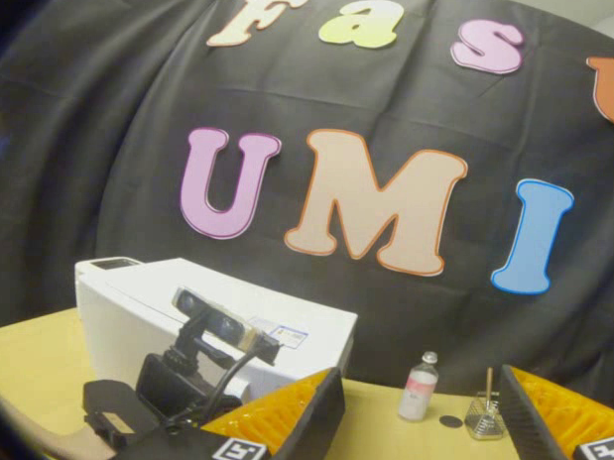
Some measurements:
Looking through the camera, the stick near (489, 385) is about 52.3 centimetres away.
The depth of the little bottle near (418, 386) is 52.5 centimetres.
In camera coordinates, the point at (396, 138) has a depth of 68.3 centimetres.
Along the camera's viewing axis, the point at (308, 235) is 72.1 centimetres out.
Looking through the camera, the point at (362, 147) is about 69.2 centimetres away.
In camera coordinates, the point at (482, 325) has a depth of 64.3 centimetres.
From the viewpoint of this photo, the point at (379, 9) is 69.2 centimetres away.
